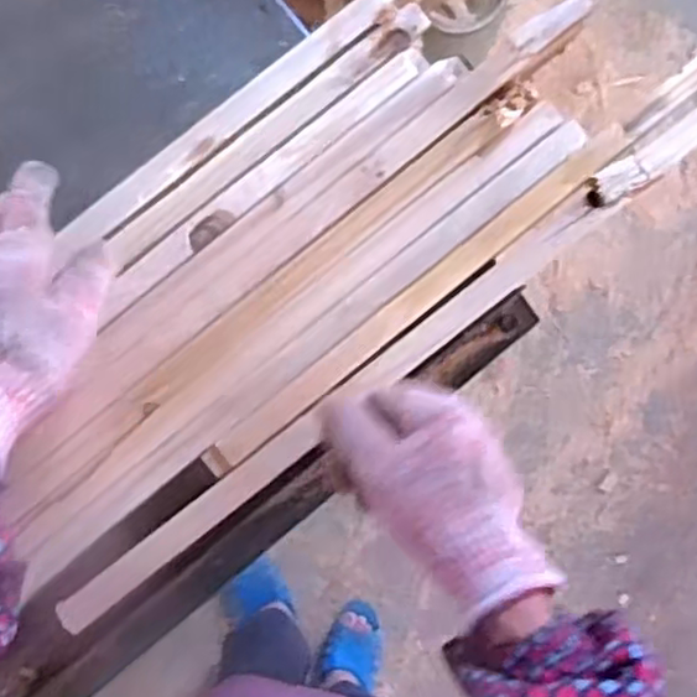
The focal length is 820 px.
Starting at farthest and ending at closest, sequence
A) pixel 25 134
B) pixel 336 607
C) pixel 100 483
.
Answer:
pixel 336 607 → pixel 25 134 → pixel 100 483

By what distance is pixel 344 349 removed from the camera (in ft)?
1.603

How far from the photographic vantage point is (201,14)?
21.67 inches

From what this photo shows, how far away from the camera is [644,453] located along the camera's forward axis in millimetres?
1317

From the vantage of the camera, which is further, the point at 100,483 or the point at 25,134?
the point at 25,134

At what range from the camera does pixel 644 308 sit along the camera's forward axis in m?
1.326

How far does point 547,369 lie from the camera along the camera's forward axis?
131.5cm

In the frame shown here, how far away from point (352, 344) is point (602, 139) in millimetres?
203

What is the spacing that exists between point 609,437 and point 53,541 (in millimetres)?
1035

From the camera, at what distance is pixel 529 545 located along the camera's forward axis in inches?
15.69

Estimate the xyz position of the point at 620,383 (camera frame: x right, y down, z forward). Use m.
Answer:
(0.437, 0.056, 1.317)

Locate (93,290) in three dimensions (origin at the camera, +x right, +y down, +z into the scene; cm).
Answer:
(-13.4, -3.0, 43.1)

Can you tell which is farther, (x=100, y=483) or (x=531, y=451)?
(x=531, y=451)

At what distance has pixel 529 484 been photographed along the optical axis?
4.294 ft

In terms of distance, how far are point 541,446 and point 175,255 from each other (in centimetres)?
94.1

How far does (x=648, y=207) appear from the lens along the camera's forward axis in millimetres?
1349

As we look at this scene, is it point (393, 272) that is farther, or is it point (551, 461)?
point (551, 461)

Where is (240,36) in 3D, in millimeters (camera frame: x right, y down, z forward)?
(-72, -207, 554)

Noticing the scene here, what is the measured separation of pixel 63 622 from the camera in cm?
45.5

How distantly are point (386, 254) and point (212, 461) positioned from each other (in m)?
0.161

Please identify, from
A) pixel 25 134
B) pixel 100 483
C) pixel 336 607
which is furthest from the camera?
pixel 336 607

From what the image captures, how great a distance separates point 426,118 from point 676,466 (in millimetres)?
1007

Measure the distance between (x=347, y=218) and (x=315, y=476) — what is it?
0.162 m
